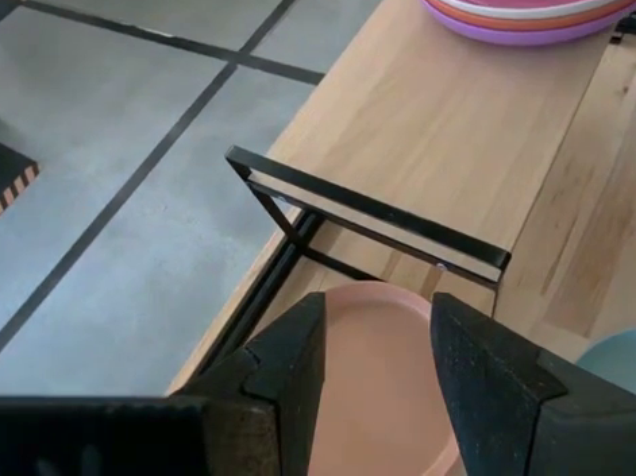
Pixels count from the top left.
how should u move the fingers to reach the plate @ (385, 429) (side, height, depth)
A) right by 24mm, then up by 222mm, then forward by 192mm
B) right by 24mm, then down by 222mm, then forward by 192mm
C) left by 24mm, then down by 222mm, then forward by 192mm
D) left by 24mm, then up by 222mm, then forward by 192mm
-> B
